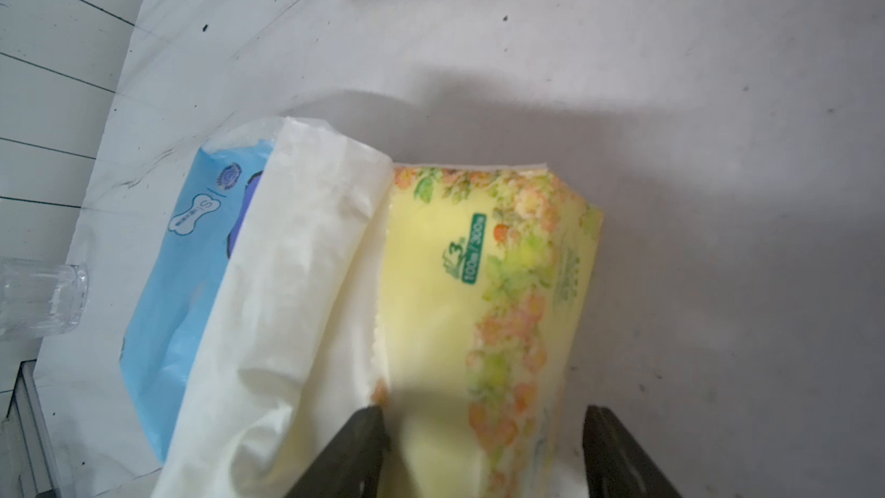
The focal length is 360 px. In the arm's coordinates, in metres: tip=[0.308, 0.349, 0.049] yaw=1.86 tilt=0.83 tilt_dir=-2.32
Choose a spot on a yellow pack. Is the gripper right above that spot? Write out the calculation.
Yellow pack: pixel (455, 291)
Where the gripper would land: (487, 428)
Offset right in the image ≈ 0.003 m
Offset up in the image ≈ 0.032 m
Image right, in the arm's axes = (cos(yaw), sin(yaw)) = (cos(1.86), sin(1.86)) = (-0.285, 0.958)
Image up, in the arm's axes = (-sin(yaw), cos(yaw)) = (-0.958, -0.285)
Move = offset right × image right + offset up × image up = 0.003 × (-0.285, 0.958) + 0.032 × (-0.958, -0.285) = (-0.032, -0.006) m
Target = tip + move = (0.308, 0.349) + (-0.032, -0.006) = (0.276, 0.343) m
Distance to move = √((-0.032)² + (-0.006)²) = 0.033 m
Lined up (within 0.02 m)? 0.033 ≥ 0.02, so no
